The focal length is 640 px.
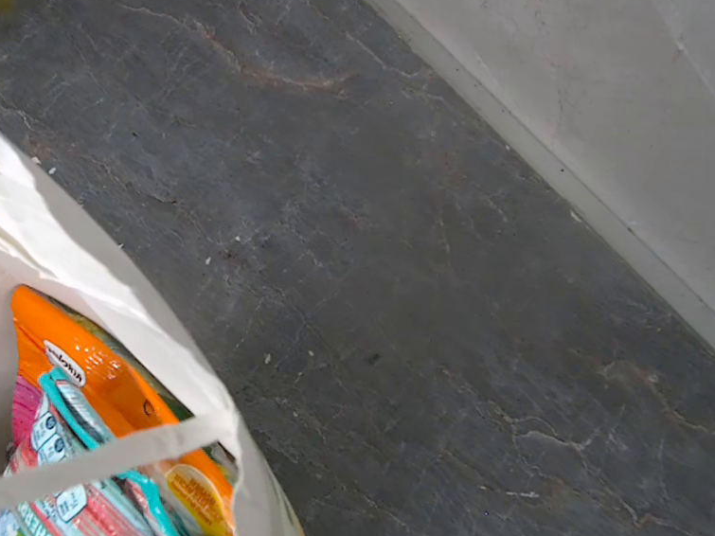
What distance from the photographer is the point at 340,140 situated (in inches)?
17.47

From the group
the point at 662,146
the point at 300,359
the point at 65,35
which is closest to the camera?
the point at 300,359

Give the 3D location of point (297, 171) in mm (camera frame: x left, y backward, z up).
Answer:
(44, -429, 58)

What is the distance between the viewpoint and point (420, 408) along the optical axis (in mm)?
373

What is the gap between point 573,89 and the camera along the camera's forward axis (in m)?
0.442

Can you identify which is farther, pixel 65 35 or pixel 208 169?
pixel 65 35

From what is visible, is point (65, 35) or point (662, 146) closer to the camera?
point (662, 146)

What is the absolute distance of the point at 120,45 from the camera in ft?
1.490

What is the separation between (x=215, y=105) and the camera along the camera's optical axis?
44.3 centimetres

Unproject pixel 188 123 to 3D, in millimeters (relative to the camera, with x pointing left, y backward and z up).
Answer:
(118, -433, 90)

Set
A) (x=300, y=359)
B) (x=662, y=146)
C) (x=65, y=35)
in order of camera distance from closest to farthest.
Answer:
(x=300, y=359) → (x=662, y=146) → (x=65, y=35)

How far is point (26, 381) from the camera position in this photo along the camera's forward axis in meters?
0.223

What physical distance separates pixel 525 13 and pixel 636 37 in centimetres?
7.6

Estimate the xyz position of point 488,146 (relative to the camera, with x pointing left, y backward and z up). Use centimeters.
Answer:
(-8.3, -45.7, 7.4)

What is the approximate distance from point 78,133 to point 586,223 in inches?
13.41

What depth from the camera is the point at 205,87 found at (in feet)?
1.469

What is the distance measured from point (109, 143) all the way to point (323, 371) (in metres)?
0.203

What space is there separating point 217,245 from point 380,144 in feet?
0.428

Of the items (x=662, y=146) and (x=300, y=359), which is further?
(x=662, y=146)

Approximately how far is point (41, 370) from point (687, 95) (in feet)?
1.176

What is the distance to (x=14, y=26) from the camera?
1.471 ft

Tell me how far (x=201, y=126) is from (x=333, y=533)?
0.262m

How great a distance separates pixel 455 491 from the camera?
356mm
